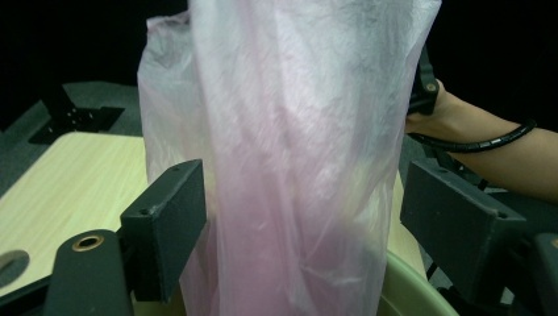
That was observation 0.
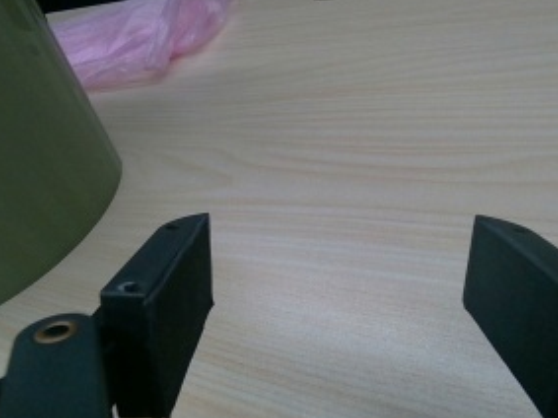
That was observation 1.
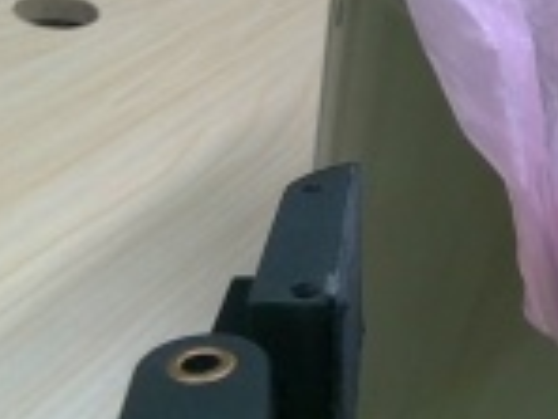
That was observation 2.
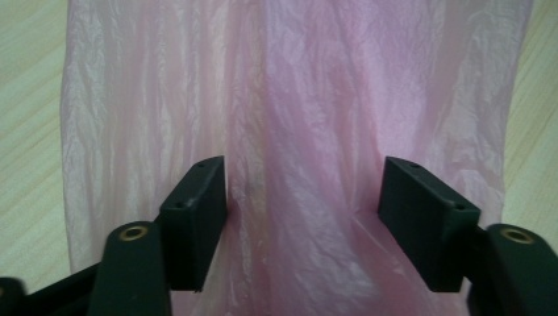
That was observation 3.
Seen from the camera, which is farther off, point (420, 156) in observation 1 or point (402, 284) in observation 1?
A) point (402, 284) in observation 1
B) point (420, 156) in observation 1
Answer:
B
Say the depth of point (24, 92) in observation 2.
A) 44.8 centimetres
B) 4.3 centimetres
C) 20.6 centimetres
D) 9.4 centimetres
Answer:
A
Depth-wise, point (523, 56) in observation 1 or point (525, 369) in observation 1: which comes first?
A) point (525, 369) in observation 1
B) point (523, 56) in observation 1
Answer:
A
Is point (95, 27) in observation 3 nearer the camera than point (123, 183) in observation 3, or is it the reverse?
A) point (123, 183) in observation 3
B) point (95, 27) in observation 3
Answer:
A
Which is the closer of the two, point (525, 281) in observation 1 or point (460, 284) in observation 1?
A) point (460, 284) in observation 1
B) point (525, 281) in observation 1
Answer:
B
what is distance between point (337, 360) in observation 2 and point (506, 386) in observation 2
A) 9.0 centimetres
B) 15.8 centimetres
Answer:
B
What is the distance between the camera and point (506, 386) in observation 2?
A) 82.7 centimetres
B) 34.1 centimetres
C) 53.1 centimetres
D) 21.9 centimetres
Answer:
D
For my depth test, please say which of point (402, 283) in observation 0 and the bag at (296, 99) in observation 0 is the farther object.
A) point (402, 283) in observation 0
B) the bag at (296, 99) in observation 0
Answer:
A
